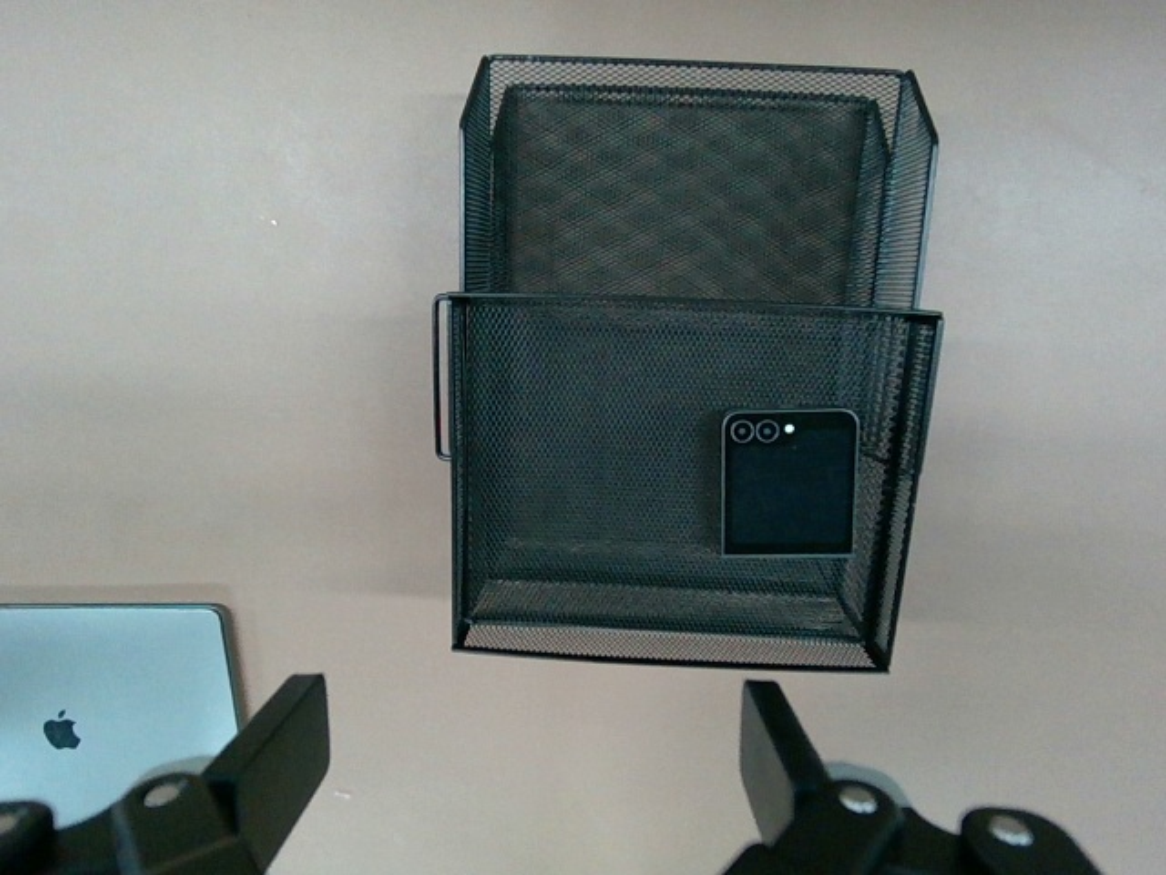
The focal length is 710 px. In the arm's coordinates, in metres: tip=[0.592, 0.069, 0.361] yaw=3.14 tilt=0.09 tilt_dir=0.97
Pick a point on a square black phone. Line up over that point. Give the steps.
Square black phone: at (787, 460)
Spot straight below the gripper: (593, 425)
Offset right in the image ≈ 0.109 m
Offset up in the image ≈ 0.006 m, ignoring height (the point only appears below the landing spot because of the viewpoint)
Image right, in the arm's axes = (cos(yaw), sin(yaw)) = (cos(3.14), sin(3.14)) = (-1.000, 0.002)
Image up, in the arm's axes = (-sin(yaw), cos(yaw)) = (-0.002, -1.000)
Move = offset right × image right + offset up × image up = 0.109 × (-1.000, 0.002) + 0.006 × (-0.002, -1.000) = (-0.109, -0.006) m
New position = tip + move = (0.592, 0.069) + (-0.109, -0.006) = (0.483, 0.063) m
Distance to move = √((-0.109)² + (-0.006)²) = 0.109 m
Lined up before moving (within 0.02 m)? 0.109 ≥ 0.02, so no
